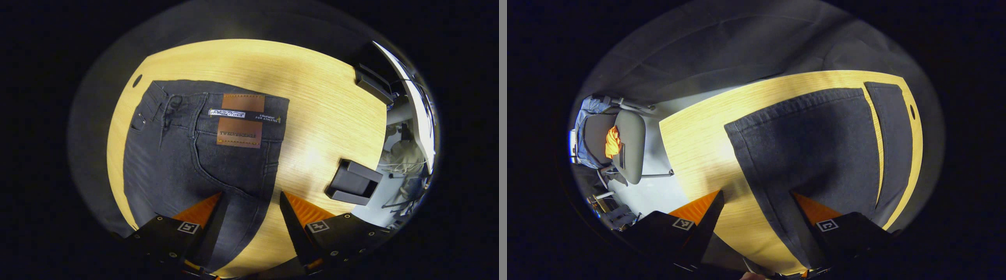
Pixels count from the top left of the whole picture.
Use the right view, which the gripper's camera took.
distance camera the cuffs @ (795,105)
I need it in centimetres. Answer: Its depth is about 13cm.
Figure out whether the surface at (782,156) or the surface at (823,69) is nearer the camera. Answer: The surface at (782,156).
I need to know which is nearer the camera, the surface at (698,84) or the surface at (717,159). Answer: The surface at (717,159) is closer to the camera.
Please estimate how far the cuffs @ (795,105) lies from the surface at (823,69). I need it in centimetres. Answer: Straight line: 71cm.
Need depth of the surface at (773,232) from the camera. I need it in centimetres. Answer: The camera is 15cm from the surface at (773,232).
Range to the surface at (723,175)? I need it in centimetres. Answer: 14cm from the camera.
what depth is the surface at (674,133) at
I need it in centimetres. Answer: 14cm.
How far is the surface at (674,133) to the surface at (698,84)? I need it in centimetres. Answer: About 80cm apart.
